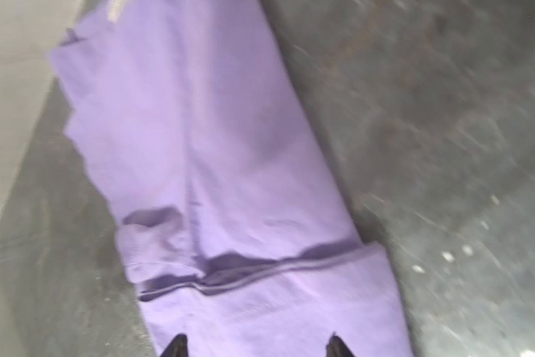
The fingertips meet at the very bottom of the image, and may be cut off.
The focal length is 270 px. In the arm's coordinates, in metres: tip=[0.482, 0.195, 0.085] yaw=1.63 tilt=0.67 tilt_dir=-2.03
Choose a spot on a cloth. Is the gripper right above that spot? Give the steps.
Cloth: at (251, 270)
Where the gripper would land: (316, 282)
Offset right in the picture: about -0.041 m
Offset up in the picture: about -0.005 m, ignoring height (the point only appears above the landing spot because of the viewpoint)
Picture right, in the arm's axes = (cos(yaw), sin(yaw)) = (cos(1.63), sin(1.63)) = (-0.059, 0.998)
Picture up, in the arm's axes = (-sin(yaw), cos(yaw)) = (-0.998, -0.059)
Move = offset right * picture right + offset up * picture up = -0.041 * (-0.059, 0.998) + (-0.005) * (-0.998, -0.059) = (0.007, -0.041) m
New position = tip + move = (0.482, 0.195) + (0.007, -0.041) = (0.489, 0.154) m
Distance to move = sqrt(0.007^2 + (-0.041)^2) = 0.042 m
Lined up (within 0.02 m)? 0.042 >= 0.02, so no
